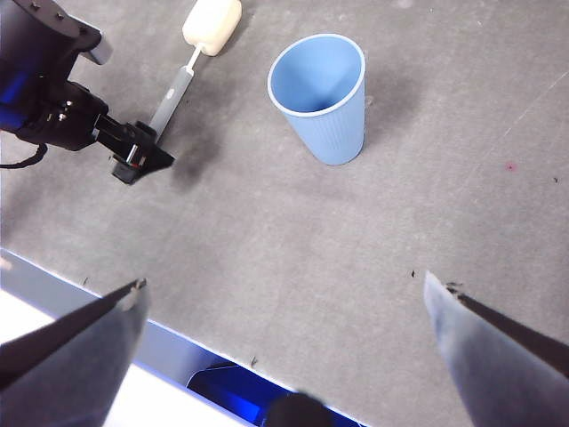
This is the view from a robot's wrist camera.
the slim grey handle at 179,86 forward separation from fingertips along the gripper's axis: 40.7 centimetres
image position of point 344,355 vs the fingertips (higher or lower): Lower
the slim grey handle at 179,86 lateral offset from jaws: Left by 13.8 centimetres
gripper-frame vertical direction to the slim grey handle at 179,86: Up
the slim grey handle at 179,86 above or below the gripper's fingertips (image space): Above
